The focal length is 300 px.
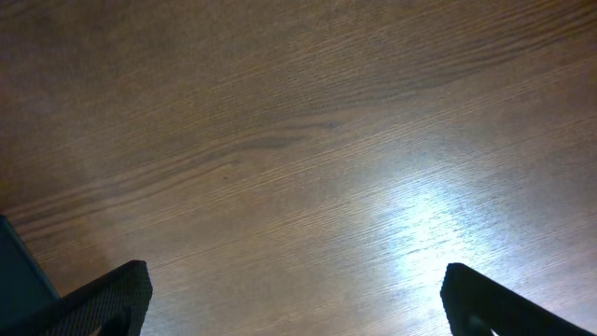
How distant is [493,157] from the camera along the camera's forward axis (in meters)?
0.292

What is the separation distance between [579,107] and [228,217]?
1.150ft

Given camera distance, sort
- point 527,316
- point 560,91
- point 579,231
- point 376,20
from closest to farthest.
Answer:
point 527,316, point 376,20, point 560,91, point 579,231

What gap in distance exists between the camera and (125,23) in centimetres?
24.9

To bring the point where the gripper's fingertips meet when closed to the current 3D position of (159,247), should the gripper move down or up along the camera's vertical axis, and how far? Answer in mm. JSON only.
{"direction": "down", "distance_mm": 45}

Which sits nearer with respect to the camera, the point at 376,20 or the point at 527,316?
the point at 527,316

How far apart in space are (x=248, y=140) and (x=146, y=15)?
0.132m

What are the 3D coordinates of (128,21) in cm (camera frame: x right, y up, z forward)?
(-13.9, 12.1, 24.8)

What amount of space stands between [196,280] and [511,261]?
13.15 inches

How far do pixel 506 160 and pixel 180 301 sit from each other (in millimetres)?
358

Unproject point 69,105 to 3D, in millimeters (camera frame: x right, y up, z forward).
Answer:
(-197, 53, 261)

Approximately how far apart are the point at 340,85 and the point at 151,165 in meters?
0.186

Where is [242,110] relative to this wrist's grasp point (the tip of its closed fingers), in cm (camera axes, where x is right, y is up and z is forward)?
(-4.7, 8.5, 17.5)

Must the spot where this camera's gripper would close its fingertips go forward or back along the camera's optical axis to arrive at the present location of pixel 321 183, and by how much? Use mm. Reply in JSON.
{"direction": "forward", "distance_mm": 194}

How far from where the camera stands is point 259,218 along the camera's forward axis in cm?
29.5

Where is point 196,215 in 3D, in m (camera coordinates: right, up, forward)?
(-0.096, -0.046, 0.291)

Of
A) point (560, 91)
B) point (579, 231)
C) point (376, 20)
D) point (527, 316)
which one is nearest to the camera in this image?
point (527, 316)

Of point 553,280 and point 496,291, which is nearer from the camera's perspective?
point 496,291

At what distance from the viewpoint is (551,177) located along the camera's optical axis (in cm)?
30.0

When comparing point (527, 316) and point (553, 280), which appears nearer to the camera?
point (527, 316)

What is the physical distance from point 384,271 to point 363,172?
112 millimetres

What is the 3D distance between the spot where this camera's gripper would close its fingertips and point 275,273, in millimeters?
229

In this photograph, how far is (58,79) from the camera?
25.6 cm

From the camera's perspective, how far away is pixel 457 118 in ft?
0.919

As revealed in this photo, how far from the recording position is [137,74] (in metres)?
0.258

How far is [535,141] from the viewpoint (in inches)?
11.41

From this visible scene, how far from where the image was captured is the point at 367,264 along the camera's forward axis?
0.313 meters
